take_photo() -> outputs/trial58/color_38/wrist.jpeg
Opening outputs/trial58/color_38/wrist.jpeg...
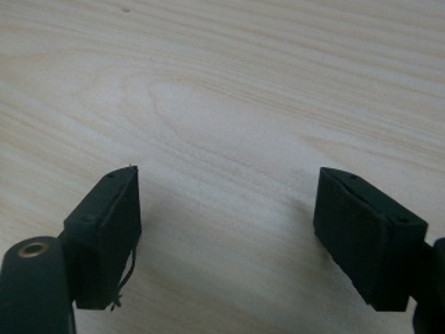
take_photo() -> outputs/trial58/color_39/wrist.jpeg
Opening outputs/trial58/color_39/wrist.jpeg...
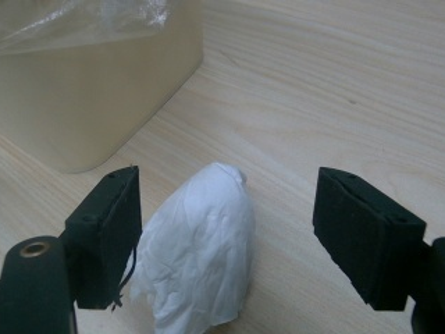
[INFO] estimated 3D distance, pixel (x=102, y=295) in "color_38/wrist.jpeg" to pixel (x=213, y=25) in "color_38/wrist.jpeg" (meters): 0.13
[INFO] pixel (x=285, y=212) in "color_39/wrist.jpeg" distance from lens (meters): 0.16
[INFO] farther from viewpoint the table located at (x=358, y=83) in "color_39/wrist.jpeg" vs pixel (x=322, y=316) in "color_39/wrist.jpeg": table located at (x=358, y=83) in "color_39/wrist.jpeg"
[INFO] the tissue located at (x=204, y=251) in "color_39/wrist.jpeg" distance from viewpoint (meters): 0.11
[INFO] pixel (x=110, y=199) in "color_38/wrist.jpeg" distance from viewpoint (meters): 0.07
